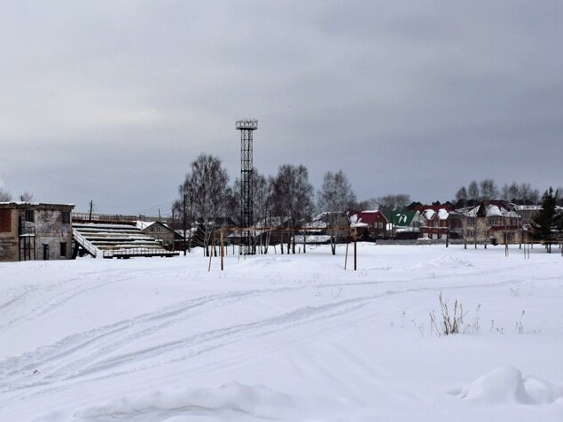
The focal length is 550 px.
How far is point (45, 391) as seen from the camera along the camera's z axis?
689cm

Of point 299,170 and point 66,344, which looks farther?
point 299,170

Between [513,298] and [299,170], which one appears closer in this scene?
[513,298]

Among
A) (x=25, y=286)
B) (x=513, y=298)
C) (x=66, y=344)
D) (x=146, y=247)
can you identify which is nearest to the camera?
(x=66, y=344)

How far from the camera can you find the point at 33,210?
4716cm

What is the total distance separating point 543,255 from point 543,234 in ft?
38.3

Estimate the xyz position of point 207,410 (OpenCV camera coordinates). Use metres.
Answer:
(-0.70, 1.87, 5.17)

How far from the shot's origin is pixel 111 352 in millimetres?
9283

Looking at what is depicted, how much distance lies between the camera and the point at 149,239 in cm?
5699

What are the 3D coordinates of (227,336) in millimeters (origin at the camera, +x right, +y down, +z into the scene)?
(-1028, 2388, 10436)

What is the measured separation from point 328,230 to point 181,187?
1859 cm

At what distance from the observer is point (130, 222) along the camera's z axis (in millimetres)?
63173

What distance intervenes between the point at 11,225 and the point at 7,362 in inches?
1650

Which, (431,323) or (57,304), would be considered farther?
(57,304)

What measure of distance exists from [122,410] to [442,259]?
32081 millimetres

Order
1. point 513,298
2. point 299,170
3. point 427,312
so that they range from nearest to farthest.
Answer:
point 427,312 → point 513,298 → point 299,170

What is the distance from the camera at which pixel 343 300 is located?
16.0 meters

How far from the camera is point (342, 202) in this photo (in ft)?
209

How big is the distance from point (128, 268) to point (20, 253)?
19.5m

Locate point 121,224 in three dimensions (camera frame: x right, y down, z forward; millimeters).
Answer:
(-17630, 1520, 60997)

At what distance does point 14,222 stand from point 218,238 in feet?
104

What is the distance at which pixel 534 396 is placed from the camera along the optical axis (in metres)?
5.56

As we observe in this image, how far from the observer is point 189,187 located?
58.5 m
